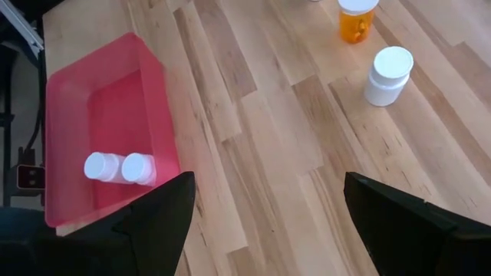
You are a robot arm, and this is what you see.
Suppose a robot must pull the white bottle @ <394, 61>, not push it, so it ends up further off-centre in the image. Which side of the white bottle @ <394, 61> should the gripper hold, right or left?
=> right
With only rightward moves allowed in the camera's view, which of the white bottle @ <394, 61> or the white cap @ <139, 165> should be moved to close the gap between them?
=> the white cap
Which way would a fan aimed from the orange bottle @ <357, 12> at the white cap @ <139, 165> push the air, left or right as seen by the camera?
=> left
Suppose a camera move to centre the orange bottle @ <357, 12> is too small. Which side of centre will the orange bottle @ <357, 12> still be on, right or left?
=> right
